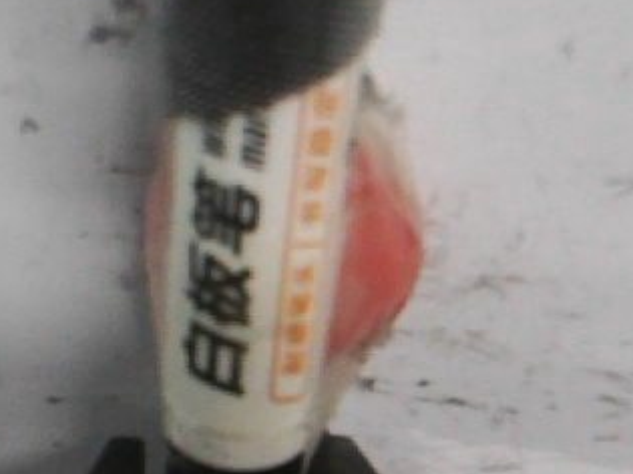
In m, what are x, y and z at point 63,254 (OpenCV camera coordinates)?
(-0.030, 0.002, 0.114)

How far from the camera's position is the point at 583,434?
125mm

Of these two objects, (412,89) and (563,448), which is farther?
(563,448)

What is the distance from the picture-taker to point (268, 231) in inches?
3.63

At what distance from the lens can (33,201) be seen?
0.111 m

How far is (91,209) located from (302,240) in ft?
0.100

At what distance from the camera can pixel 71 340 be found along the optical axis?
4.70 inches

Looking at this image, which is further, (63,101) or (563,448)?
(563,448)

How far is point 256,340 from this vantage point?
0.097 metres

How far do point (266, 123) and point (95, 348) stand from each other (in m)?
0.046

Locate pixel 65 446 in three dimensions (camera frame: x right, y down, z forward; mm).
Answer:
(-33, 28, 126)

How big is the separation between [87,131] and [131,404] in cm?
3.7

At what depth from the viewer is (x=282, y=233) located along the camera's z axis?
93 mm

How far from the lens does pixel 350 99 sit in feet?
0.298

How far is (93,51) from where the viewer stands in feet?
0.340

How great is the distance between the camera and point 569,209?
112 mm

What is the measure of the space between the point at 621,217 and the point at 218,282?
0.153 feet

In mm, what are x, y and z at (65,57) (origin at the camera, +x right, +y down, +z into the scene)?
(-27, -19, 104)

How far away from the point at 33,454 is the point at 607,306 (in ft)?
0.245
